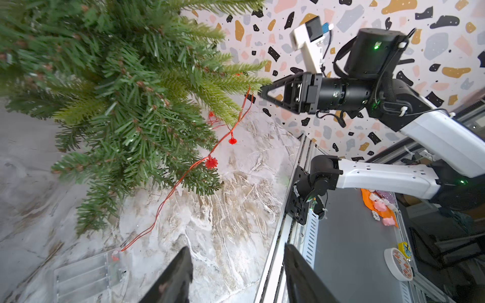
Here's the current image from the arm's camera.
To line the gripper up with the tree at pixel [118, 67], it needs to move 9.6 cm left.
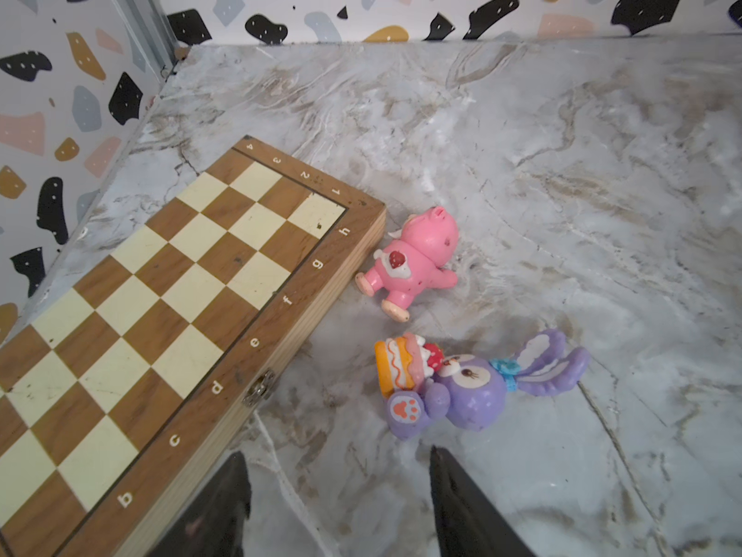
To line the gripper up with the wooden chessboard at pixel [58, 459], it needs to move 12.3 cm left.
